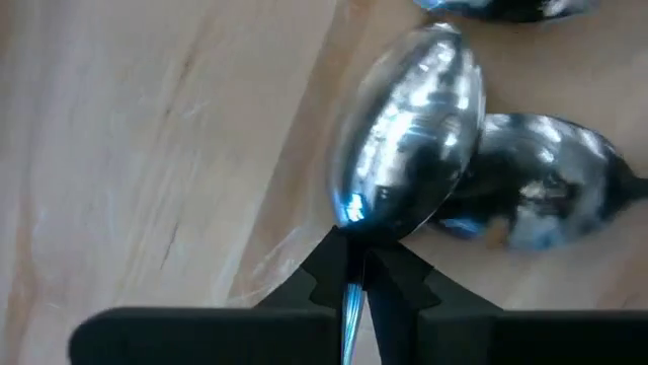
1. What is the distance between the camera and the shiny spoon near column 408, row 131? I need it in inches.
About 3.2 inches.
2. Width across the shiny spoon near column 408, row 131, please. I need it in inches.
It measures about 1.4 inches.
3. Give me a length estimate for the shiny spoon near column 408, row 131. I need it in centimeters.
About 5.6 centimeters, I think.
